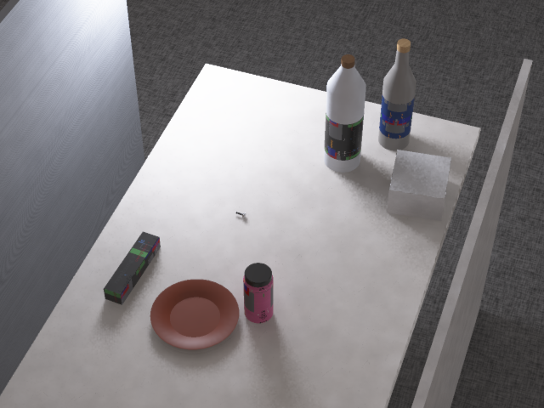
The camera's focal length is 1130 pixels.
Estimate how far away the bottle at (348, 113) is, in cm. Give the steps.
True size ≈ 8.5 cm
Endpoints: (325, 112), (363, 114)
Size in the image = sqrt((363 - 325)^2 + (114 - 112)^2) = 38 px
Distance from the camera = focal length * true size / size in the image = 1130 * 8.5 / 38 = 252.8 cm
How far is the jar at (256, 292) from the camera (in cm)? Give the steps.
True size ≈ 5.9 cm
Endpoints: (244, 292), (273, 292)
Size in the image = 273 - 244 = 29 px
Distance from the camera = focal length * true size / size in the image = 1130 * 5.9 / 29 = 229.9 cm
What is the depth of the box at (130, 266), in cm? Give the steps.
True size ≈ 5.0 cm
Endpoints: (122, 261), (141, 274)
Size in the image = sqrt((141 - 122)^2 + (274 - 261)^2) = 23 px
Distance from the camera = focal length * true size / size in the image = 1130 * 5.0 / 23 = 245.7 cm
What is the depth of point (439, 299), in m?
3.326
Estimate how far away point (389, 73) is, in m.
2.613
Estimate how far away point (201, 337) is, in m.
2.354
